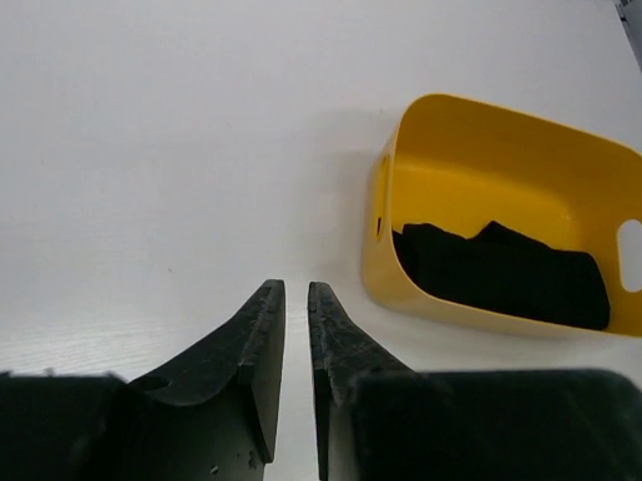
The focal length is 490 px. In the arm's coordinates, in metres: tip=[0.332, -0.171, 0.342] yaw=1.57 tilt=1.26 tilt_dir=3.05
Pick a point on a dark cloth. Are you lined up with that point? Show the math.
Dark cloth: pixel (499, 280)
Going straight down, the gripper lands at: (212, 375)
Gap right in the picture ≈ 0.288 m
Gap up in the picture ≈ 0.097 m
Picture right, in the arm's axes = (cos(yaw), sin(yaw)) = (cos(1.57), sin(1.57)) = (0.001, 1.000)
Picture up, in the arm's axes = (-sin(yaw), cos(yaw)) = (-1.000, 0.001)
Move = gap right · picture right + gap up · picture up = 0.288 · (0.001, 1.000) + 0.097 · (-1.000, 0.001) = (-0.097, 0.288) m
New position = tip + move = (0.332, -0.171) + (-0.097, 0.288) = (0.235, 0.117) m
Distance to move = √((-0.097)² + 0.288²) = 0.304 m
Lined up (within 0.02 m)? 0.304 ≥ 0.02, so no
